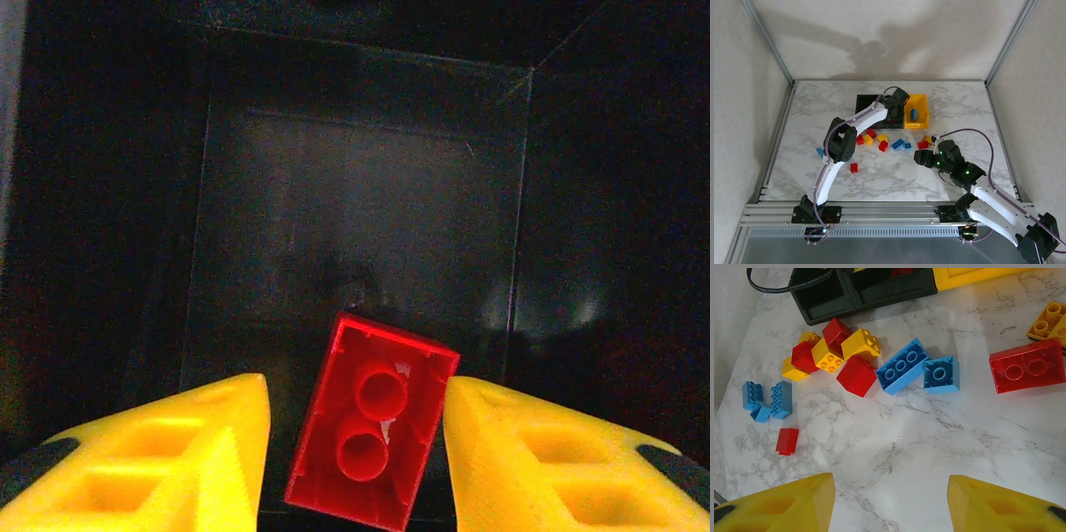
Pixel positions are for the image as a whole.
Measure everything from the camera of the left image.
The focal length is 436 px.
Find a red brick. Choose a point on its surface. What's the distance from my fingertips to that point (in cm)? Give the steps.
Where the fingertips would meet: at (358, 399), depth ≈ 9.5 cm
Red brick: at (371, 433), depth ≈ 10.8 cm
Ahead = object depth − fingertip depth = 10.8 − 9.5 = 1.3 cm
Right of the fingertips ≈ 0.4 cm
Down from the fingertips ≈ 1.3 cm
Straight-line distance = √(ahead² + right² + down²) = √(1.3² + 0.4² + 1.3²) = 1.9 cm
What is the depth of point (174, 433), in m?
0.072
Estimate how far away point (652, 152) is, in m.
0.082
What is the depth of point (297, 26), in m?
0.124
